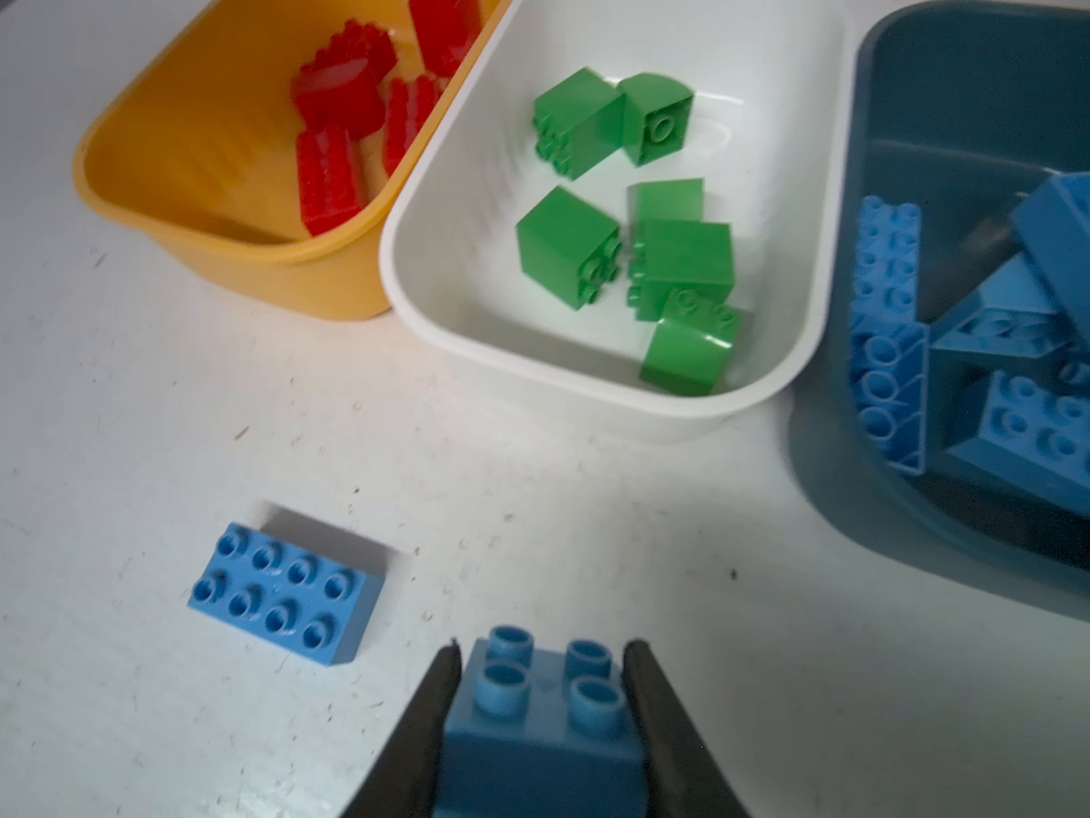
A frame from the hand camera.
If the green brick at (569, 243) were nudged slightly to the right from the camera's view, would the green brick at (569, 243) and the blue brick at (292, 598) end up further apart or closer together?
further apart
Suppose the blue brick at (292, 598) is dragged straight away from the green brick at (569, 243). Which way does it move in the camera's view, right or left?
left
